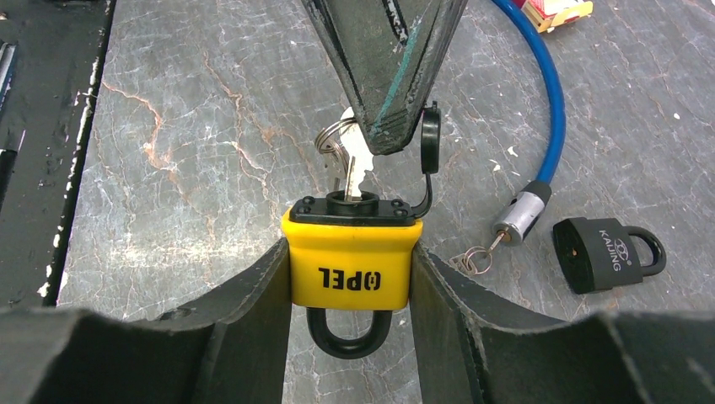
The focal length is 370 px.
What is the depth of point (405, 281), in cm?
13.0
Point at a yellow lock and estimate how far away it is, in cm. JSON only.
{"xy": [351, 260], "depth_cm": 12.5}
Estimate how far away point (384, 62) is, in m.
0.12
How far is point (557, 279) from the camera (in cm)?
28.4
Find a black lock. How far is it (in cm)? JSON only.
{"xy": [597, 254], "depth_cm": 26.5}
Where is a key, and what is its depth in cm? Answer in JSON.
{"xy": [351, 134], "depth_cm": 13.1}
